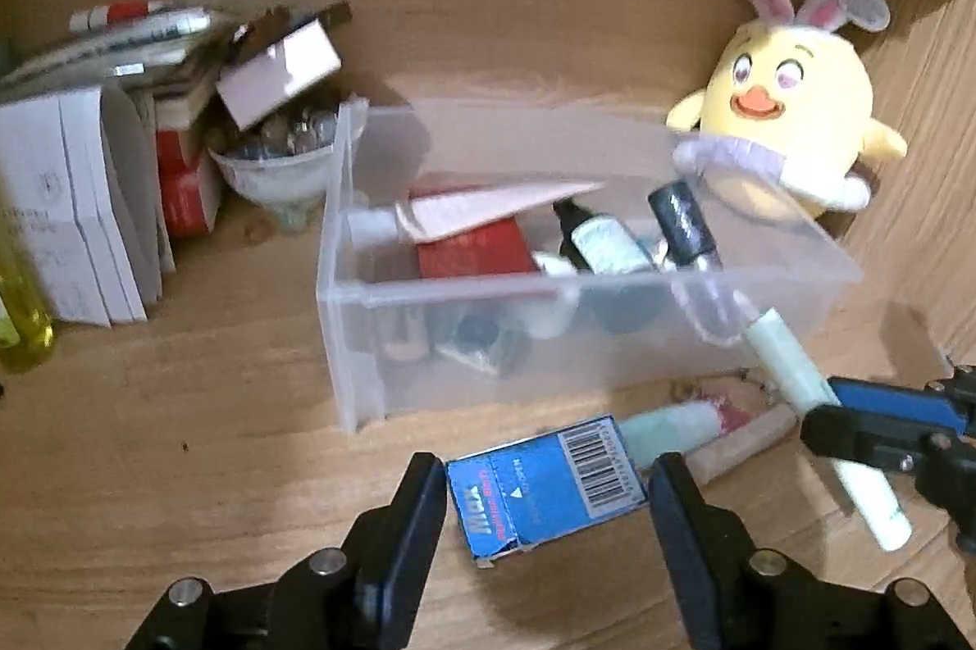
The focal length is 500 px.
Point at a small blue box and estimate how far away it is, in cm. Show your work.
Pixel: (542, 488)
Opposite edges: (459, 516), (627, 455)
Apparent size = sqrt((627 - 459)^2 + (516 - 455)^2) = 179 px
Real size: about 4.5 cm
Depth = focal length * real size / apparent size = 500 * 4.5 / 179 = 12.6 cm
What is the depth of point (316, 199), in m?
0.290
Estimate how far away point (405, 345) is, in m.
0.172
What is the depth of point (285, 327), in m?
0.229
